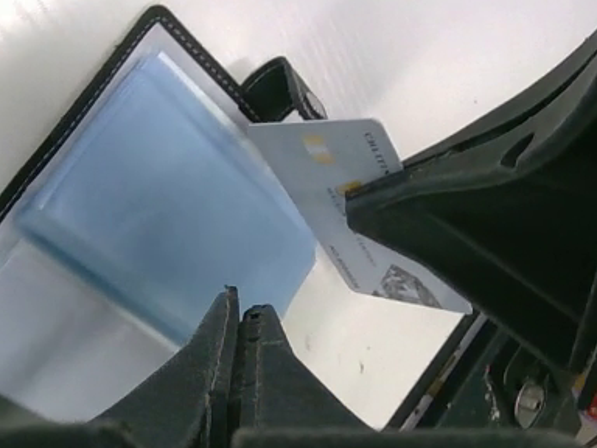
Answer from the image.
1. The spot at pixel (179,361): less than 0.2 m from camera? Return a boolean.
true
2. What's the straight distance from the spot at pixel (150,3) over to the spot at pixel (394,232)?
About 107 mm, straight-line.
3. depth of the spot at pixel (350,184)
190 mm from the camera.
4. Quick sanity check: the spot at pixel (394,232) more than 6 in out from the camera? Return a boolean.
true
